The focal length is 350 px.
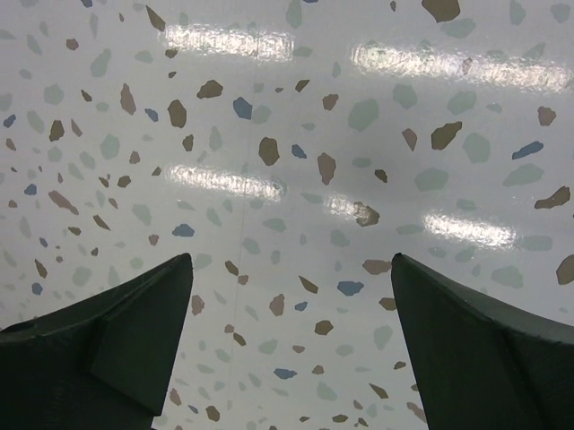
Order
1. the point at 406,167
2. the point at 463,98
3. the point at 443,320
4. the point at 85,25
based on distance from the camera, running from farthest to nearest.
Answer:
the point at 85,25
the point at 406,167
the point at 463,98
the point at 443,320

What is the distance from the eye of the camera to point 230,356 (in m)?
0.31

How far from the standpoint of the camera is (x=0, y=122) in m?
0.29

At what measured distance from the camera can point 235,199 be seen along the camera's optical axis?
10.09 inches

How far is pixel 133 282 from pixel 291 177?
0.485ft

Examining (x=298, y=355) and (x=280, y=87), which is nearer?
(x=280, y=87)

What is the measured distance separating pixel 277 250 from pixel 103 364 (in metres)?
0.18

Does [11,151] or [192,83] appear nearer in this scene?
[192,83]

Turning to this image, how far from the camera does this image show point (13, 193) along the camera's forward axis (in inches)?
12.16

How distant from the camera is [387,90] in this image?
0.21 m

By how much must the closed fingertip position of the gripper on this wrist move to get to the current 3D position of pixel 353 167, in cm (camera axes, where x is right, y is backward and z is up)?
(4.0, -7.9, 5.2)

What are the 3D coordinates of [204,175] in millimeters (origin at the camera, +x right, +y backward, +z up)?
(-65, -256, 33)

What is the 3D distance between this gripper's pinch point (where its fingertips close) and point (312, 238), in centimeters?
10.3

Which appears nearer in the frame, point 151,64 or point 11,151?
point 151,64

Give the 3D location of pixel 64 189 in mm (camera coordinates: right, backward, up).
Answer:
(-193, -293, 26)

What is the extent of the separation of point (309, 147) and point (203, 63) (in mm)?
89

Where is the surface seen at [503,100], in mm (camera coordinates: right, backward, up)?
(117, -195, 67)

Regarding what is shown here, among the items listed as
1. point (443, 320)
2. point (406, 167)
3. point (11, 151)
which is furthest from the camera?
point (11, 151)

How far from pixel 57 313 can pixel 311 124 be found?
0.581ft

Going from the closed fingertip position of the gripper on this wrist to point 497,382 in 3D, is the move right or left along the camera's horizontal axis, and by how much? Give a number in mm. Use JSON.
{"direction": "right", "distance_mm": 43}

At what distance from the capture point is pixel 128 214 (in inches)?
11.21

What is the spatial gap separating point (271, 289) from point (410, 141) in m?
0.15

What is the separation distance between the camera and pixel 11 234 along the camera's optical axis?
0.33m

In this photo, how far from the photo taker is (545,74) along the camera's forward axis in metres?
0.19

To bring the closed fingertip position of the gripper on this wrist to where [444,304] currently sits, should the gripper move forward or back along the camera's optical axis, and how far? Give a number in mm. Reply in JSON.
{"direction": "back", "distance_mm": 52}

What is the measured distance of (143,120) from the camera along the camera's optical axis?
255 millimetres

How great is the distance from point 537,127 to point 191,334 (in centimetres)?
29.6
